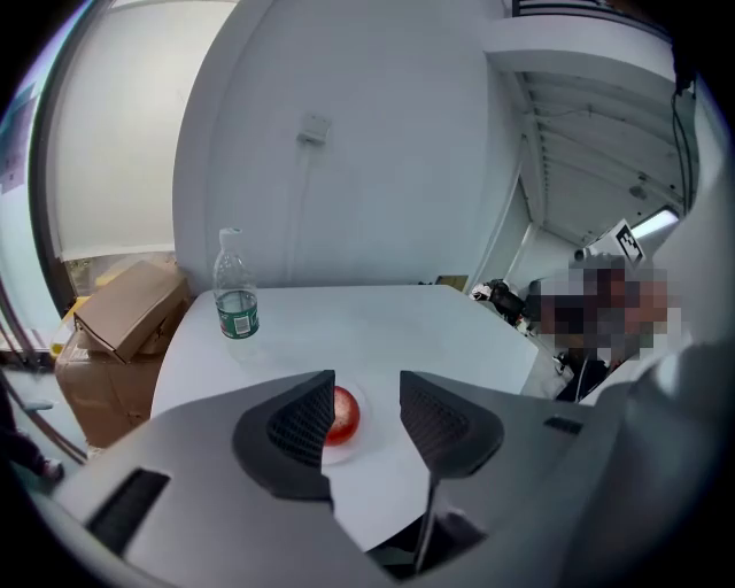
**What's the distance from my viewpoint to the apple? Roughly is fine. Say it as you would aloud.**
Nineteen centimetres

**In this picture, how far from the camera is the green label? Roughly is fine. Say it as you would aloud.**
Twenty-two centimetres

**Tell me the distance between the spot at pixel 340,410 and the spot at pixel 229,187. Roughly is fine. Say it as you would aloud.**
Fifty-six centimetres

